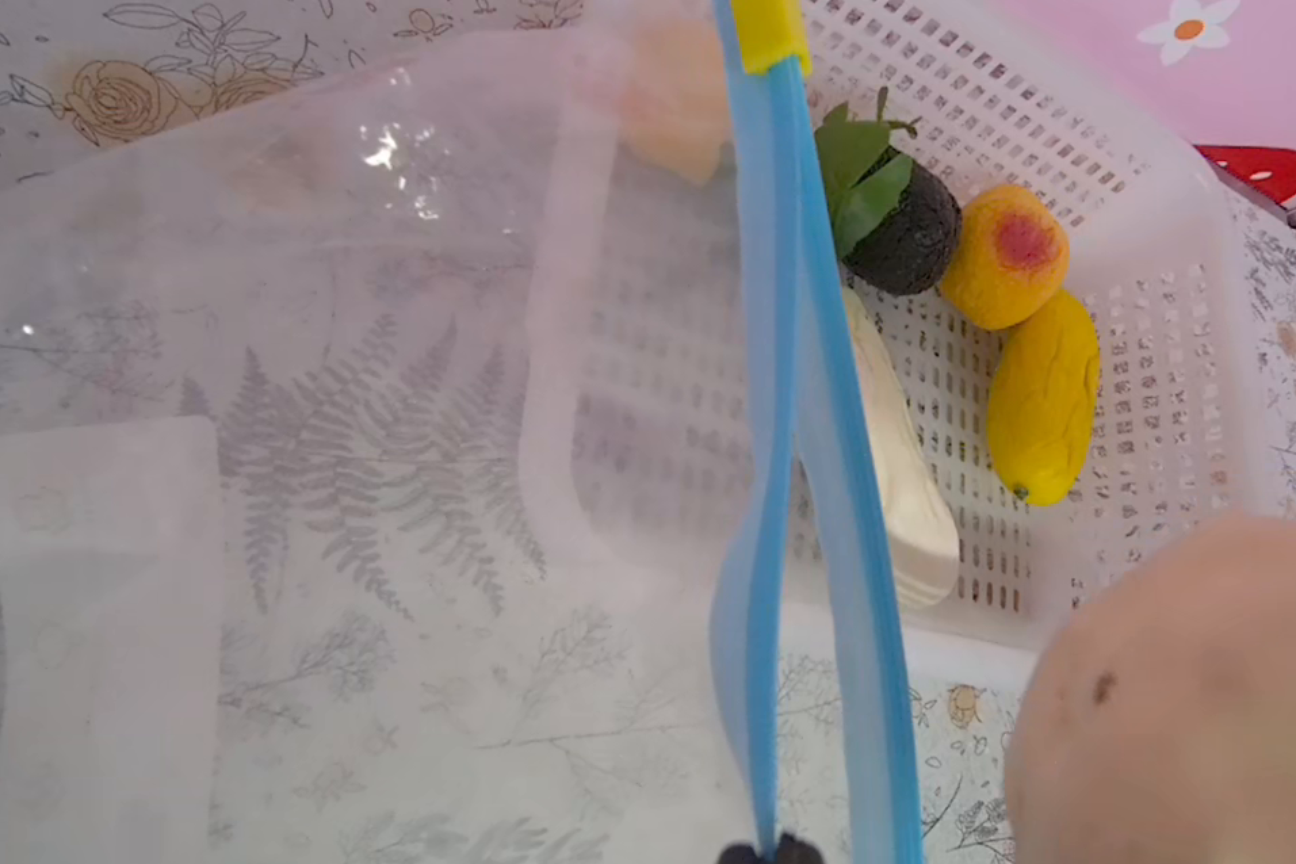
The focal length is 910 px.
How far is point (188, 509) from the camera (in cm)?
27.4
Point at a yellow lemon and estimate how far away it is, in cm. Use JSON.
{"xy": [1040, 415], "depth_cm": 43.6}
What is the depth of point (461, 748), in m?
0.30
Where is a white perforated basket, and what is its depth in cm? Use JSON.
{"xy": [634, 431], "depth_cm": 36.0}
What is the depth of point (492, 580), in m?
0.32
